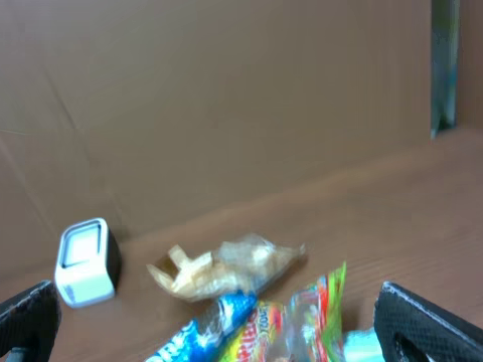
[request] Relative to the gripper's current aim, how far over and up or down is the blue Oreo pack at column 199, row 341, in inches? A rough figure will do.
[reply] Left: 1 in and down: 10 in
